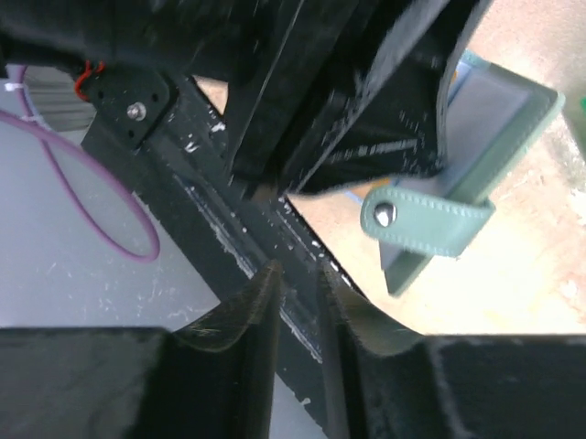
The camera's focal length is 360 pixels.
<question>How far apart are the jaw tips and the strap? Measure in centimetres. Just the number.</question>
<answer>5.4</answer>
